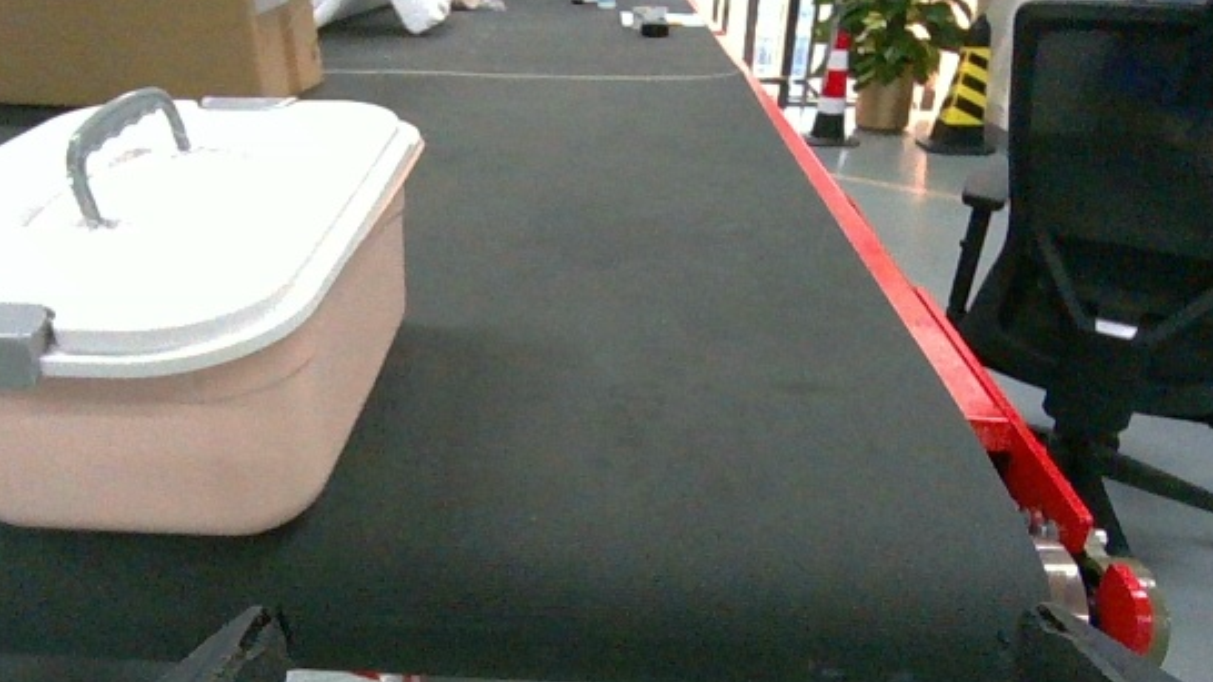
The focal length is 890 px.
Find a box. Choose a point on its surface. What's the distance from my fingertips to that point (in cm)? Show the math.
Where the fingertips would meet: pixel (638, 631), depth ≈ 10.1 cm
Box: pixel (169, 436), depth ≈ 41.6 cm
Forward = object depth − fingertip depth = 41.6 − 10.1 = 31.5 cm
Right of the fingertips ≈ -19.1 cm
Down from the fingertips ≈ -2.0 cm
Straight-line distance = √(forward² + right² + down²) = √(31.5² + (-19.1)² + (-2.0)²) = 36.9 cm
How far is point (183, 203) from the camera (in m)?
0.452
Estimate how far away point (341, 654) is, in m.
0.470
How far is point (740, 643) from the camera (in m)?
0.454
